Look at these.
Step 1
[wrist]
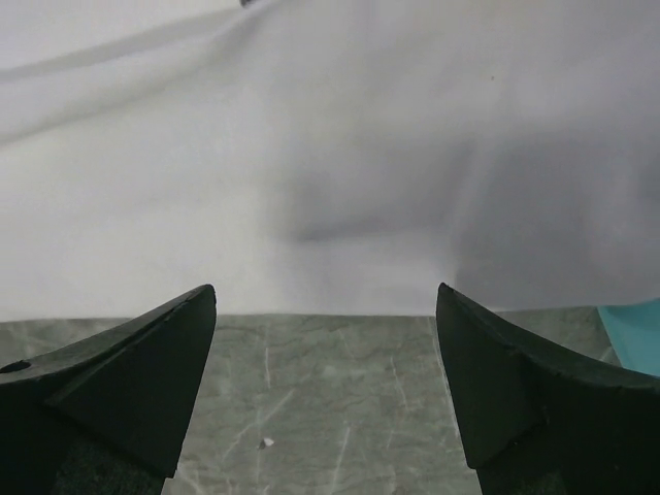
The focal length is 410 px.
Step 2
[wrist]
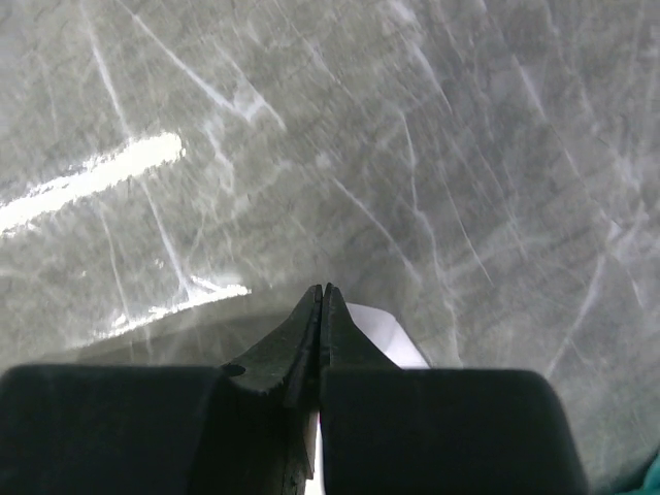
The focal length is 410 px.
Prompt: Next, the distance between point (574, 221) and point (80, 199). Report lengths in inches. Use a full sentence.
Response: The 3D distance between point (574, 221) and point (80, 199) comes to 7.4 inches.

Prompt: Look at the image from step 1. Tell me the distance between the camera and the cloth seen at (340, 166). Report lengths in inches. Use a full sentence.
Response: Along the camera's viewing axis, the cloth seen at (340, 166) is 6.2 inches out.

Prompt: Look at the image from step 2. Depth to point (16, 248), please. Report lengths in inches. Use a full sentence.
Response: Along the camera's viewing axis, point (16, 248) is 5.6 inches out.

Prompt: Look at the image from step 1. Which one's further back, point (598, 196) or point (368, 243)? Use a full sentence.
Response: When point (598, 196) and point (368, 243) are compared by camera distance, the farther is point (368, 243).

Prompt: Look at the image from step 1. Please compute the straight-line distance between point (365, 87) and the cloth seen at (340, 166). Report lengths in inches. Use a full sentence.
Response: Point (365, 87) and the cloth seen at (340, 166) sit about 1.2 inches from each other.

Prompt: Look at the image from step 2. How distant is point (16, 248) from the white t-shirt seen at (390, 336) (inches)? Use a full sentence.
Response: From the white t-shirt seen at (390, 336) to point (16, 248) it is 5.7 inches.

